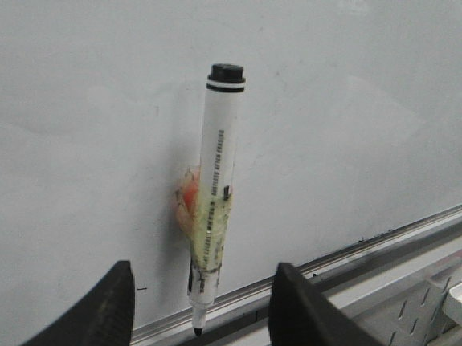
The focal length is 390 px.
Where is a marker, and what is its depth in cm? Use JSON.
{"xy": [225, 84], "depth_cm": 14.8}
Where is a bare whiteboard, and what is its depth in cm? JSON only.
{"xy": [75, 96], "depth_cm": 14.5}
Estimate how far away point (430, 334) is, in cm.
48.3
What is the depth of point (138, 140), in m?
0.16
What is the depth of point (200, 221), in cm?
17.2
